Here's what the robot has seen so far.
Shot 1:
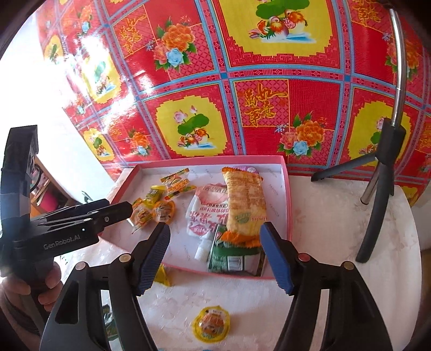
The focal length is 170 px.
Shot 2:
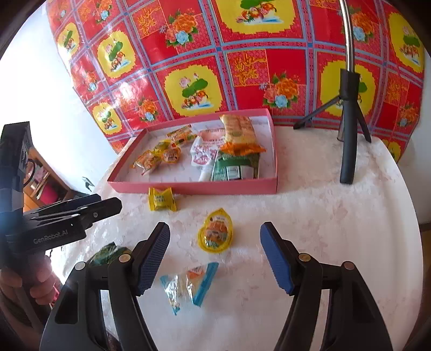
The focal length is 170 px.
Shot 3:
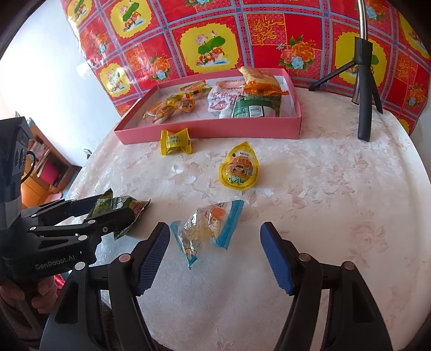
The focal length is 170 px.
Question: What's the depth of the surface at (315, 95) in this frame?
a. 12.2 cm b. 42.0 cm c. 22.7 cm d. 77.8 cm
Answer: c

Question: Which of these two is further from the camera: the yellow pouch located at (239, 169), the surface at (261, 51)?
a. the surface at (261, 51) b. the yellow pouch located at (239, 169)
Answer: a

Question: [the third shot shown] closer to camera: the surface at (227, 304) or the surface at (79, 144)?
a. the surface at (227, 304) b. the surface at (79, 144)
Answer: a

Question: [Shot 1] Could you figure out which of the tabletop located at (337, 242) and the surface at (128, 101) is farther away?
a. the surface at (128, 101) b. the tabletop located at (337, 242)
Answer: a

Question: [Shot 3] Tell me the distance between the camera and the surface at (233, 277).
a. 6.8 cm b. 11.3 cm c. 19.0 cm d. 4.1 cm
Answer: b

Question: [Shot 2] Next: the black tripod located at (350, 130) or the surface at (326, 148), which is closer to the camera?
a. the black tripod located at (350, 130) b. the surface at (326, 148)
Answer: a

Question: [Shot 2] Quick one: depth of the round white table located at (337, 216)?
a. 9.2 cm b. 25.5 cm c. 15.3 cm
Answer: c

